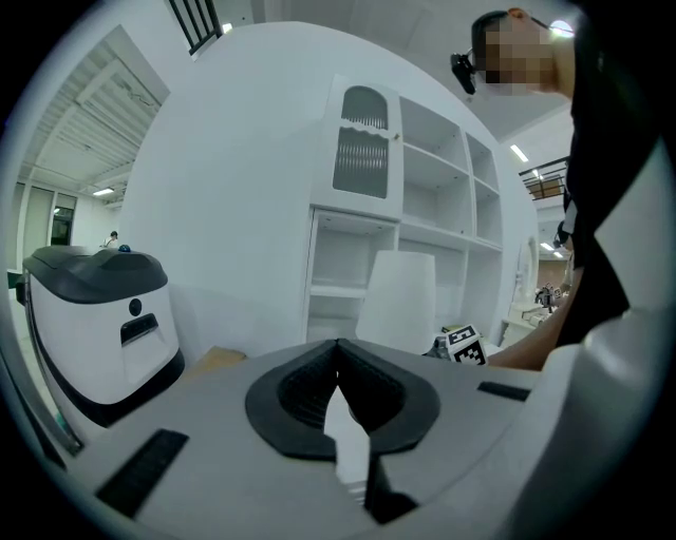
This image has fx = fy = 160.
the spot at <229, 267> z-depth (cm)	63.0
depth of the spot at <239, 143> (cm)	58.8
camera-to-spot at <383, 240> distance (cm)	57.6
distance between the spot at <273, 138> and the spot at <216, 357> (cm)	101.3
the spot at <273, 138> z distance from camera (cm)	61.4
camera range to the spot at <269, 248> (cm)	65.5
